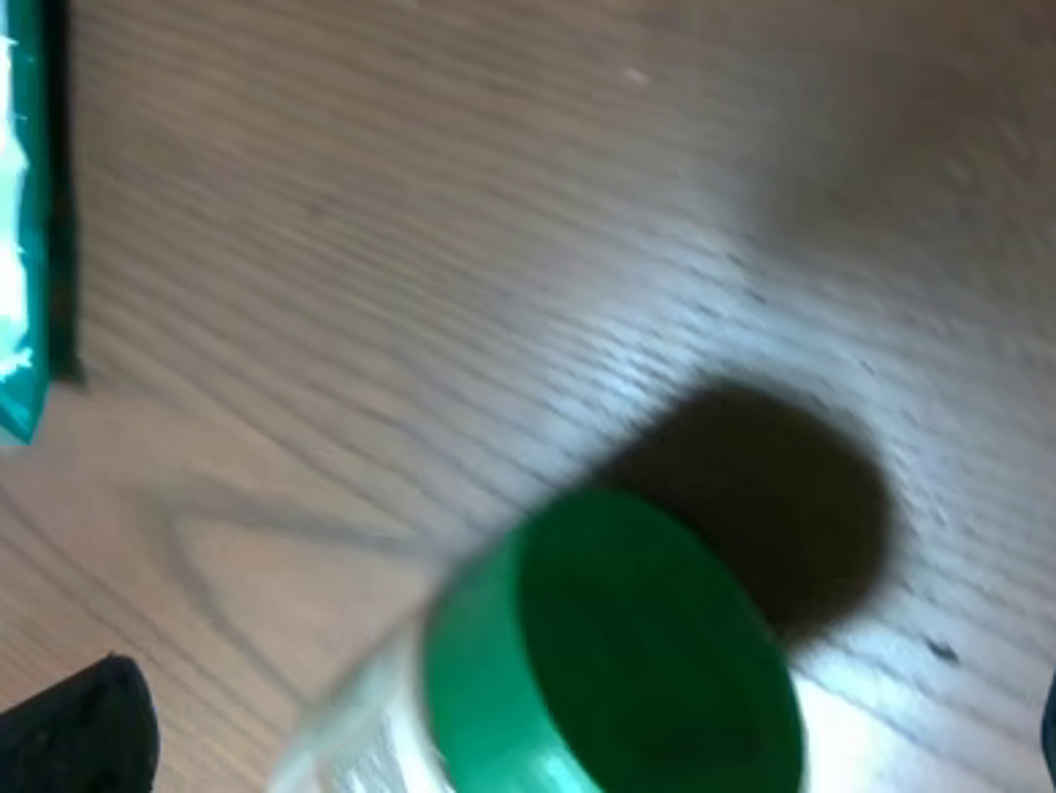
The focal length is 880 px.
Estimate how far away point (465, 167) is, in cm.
17.5
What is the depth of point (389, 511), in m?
0.210
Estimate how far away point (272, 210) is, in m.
0.200
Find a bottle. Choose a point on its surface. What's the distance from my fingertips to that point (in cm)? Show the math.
Where the fingertips would meet: at (581, 732), depth ≈ 9.5 cm
Bottle: at (547, 753), depth ≈ 12.3 cm
Forward = object depth − fingertip depth = 12.3 − 9.5 = 2.8 cm
Right of the fingertips ≈ -0.5 cm
Down from the fingertips ≈ 1.3 cm
Distance = √(forward² + right² + down²) = √(2.8² + (-0.5)² + 1.3²) = 3.1 cm
